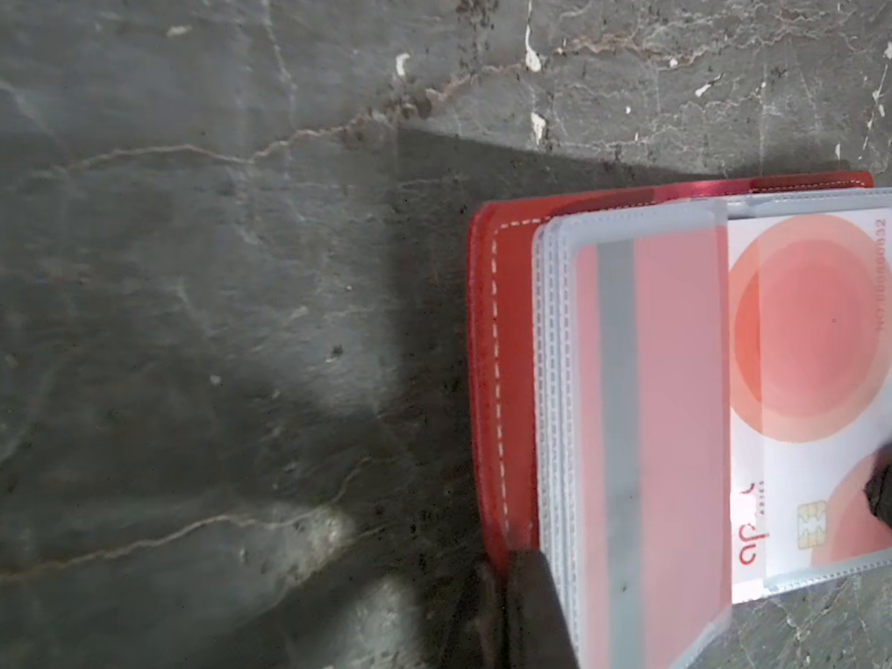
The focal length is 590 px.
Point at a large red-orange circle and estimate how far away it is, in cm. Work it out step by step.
Position in the image: (811, 284)
Edges: (811, 215), (815, 439)
Size in the image = sqrt((815 - 811)^2 + (439 - 215)^2) = 224 px
Actual size ≈ 5.3 cm
Distance from the camera = focal length * actual size / size in the image = 590 * 5.3 / 224 = 14.0 cm
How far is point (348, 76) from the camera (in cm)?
9.7
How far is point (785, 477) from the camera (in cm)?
14.7
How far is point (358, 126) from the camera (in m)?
0.098
